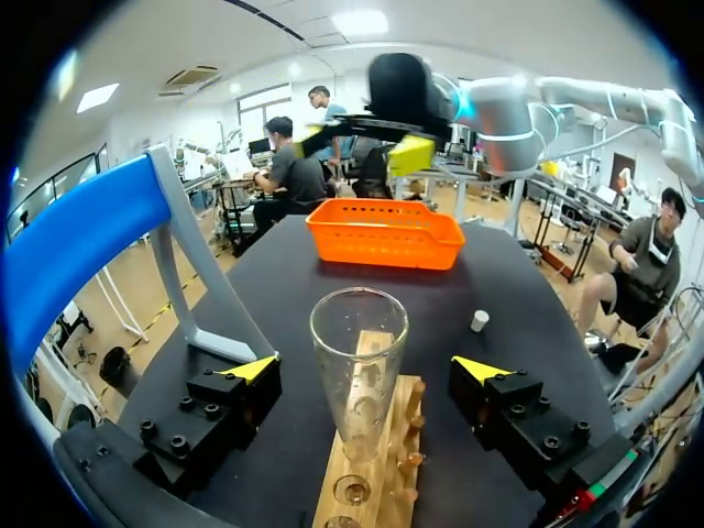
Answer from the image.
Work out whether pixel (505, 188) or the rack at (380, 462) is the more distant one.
Pixel (505, 188) sits farther back.
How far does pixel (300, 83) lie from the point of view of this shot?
Somewhere near 3859 mm.
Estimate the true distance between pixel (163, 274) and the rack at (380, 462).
roughly 288 mm
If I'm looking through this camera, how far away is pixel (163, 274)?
The depth is 200 mm.
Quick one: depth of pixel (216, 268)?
I'd say 192 mm.
